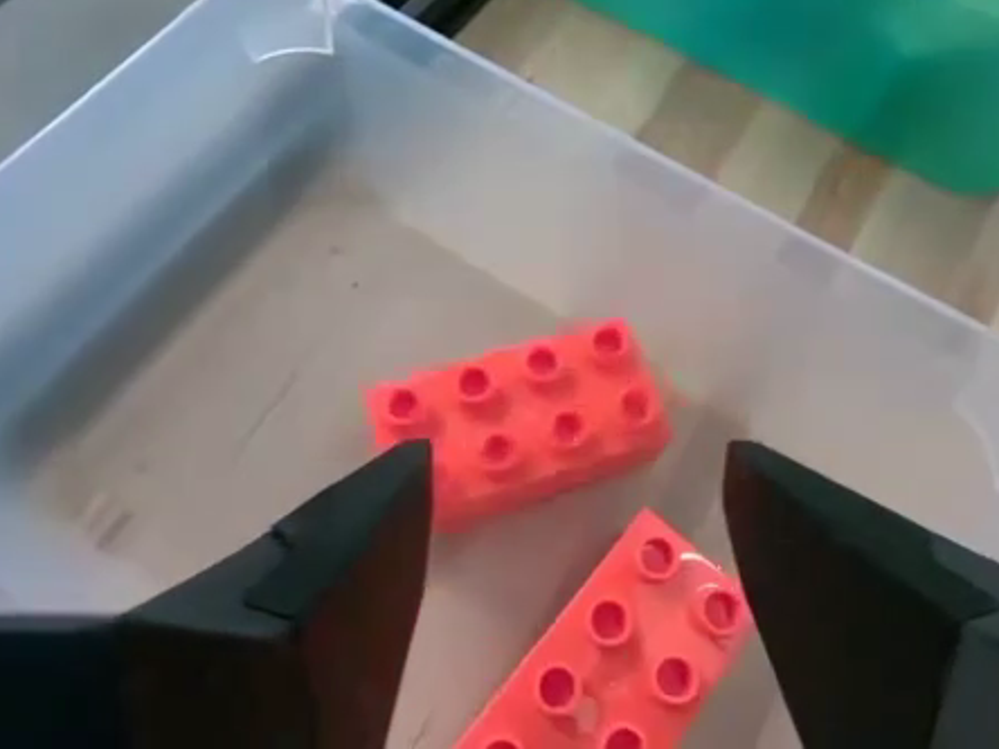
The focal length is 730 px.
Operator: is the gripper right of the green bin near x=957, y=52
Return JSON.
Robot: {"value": false}
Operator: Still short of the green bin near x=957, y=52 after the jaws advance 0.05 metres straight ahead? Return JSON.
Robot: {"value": true}
